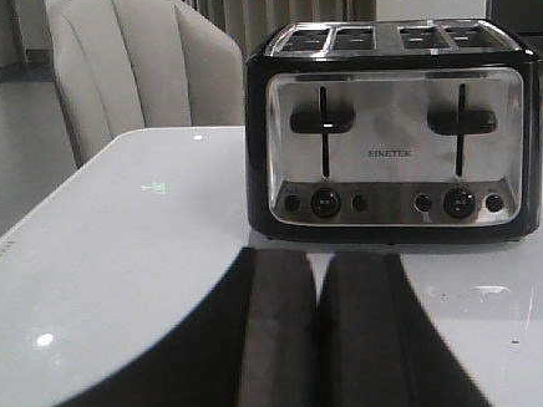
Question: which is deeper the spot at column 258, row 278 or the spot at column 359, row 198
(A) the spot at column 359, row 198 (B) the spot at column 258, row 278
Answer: (A) the spot at column 359, row 198

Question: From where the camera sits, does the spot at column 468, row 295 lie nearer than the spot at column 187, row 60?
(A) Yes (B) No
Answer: (A) Yes

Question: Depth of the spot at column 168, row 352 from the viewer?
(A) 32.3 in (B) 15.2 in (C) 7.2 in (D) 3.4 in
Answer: (D) 3.4 in

